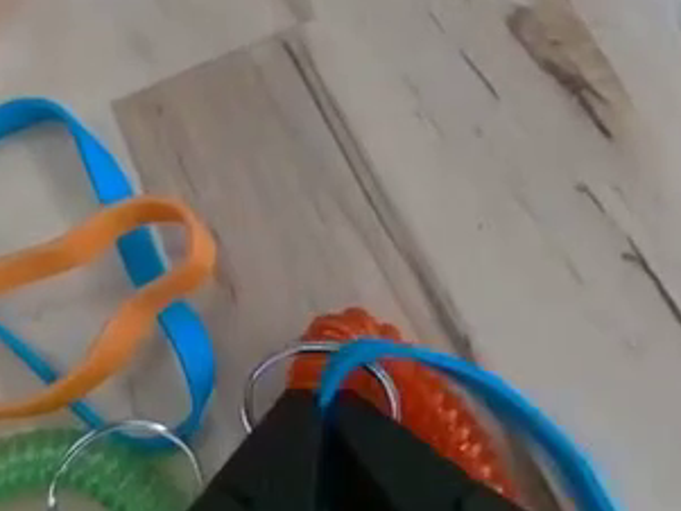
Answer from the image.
farther target (the spot at (x=322, y=68), the spot at (x=35, y=430)) - The spot at (x=322, y=68).
farther target (the spot at (x=607, y=163), the spot at (x=288, y=480)) - The spot at (x=607, y=163).
viewer distance to the spot at (x=654, y=362) - 12 cm.
viewer distance to the spot at (x=636, y=231) - 13 cm.
